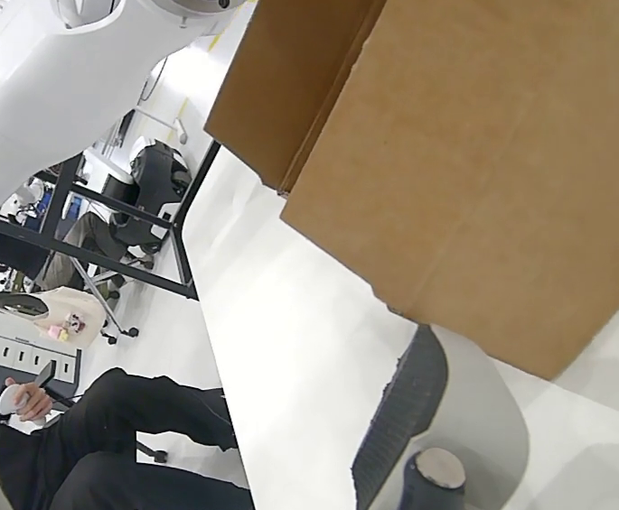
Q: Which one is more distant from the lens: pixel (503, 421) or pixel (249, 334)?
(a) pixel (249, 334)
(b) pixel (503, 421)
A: a
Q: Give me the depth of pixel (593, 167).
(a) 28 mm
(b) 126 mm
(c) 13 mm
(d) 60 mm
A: b
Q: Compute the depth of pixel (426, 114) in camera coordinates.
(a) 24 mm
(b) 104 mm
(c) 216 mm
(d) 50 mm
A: b
